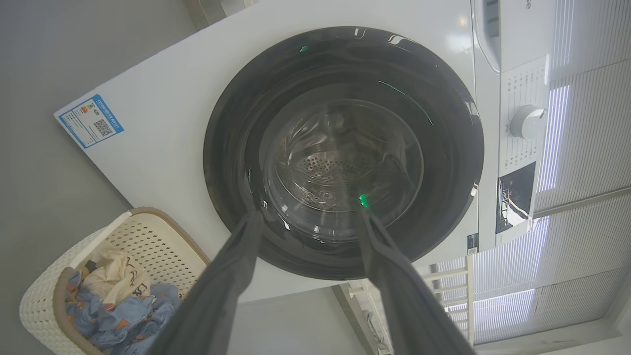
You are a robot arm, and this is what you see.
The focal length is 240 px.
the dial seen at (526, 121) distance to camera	14.8 in
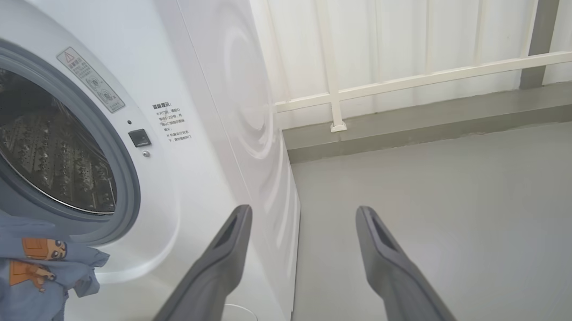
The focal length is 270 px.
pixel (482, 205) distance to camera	27.8 in
